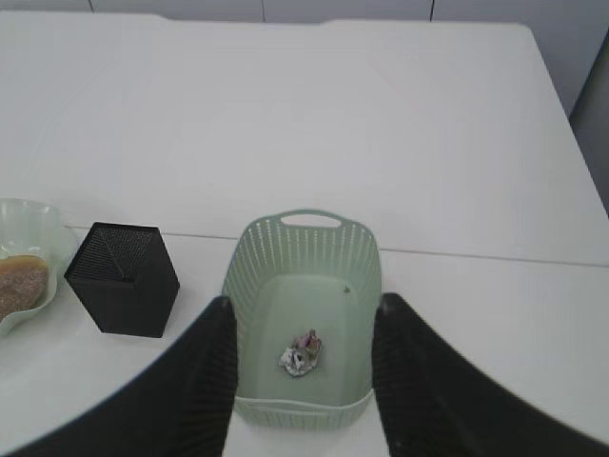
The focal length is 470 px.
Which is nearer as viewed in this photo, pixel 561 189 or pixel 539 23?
pixel 561 189

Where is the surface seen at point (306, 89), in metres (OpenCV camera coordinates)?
(0.001, -0.219, 0.843)

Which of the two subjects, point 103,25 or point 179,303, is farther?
point 103,25

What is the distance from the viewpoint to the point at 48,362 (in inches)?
20.23

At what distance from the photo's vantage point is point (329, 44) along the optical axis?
0.942 meters

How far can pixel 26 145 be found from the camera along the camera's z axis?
0.767m

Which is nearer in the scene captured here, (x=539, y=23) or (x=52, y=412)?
(x=52, y=412)

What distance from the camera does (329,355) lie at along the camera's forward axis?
507 millimetres

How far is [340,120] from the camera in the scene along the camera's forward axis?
0.781m

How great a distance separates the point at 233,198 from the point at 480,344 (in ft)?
1.221

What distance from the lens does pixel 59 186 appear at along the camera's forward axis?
0.701 m

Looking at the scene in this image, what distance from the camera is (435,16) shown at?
39.59 inches

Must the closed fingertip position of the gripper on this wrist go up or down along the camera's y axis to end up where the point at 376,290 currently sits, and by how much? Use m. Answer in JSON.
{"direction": "down", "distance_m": 0.058}

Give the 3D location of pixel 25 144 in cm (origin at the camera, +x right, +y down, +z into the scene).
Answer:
(-45.9, -10.8, 76.9)

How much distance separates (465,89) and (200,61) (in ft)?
1.645

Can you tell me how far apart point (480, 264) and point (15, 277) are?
0.544m

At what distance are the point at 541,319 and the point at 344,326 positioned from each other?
0.725 feet

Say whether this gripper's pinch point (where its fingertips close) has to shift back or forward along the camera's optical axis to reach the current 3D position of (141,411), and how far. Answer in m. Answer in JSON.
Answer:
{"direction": "back", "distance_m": 0.051}

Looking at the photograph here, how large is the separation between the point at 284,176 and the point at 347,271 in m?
0.202

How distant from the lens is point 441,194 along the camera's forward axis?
0.663 meters

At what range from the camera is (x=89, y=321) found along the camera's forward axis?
547 mm

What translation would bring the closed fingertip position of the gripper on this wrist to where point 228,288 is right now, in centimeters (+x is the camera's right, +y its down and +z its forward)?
(-7.8, 5.5, 35.6)

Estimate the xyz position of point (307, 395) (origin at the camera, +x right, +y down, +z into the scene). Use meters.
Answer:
(0.002, 0.189, 0.478)

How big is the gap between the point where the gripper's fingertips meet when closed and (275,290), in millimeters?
450

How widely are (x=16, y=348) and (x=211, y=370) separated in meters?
0.545

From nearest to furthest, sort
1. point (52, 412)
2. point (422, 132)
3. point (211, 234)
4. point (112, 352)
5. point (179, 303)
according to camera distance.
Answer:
point (52, 412), point (112, 352), point (179, 303), point (211, 234), point (422, 132)

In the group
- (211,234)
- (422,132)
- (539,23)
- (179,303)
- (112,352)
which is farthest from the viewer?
(539,23)
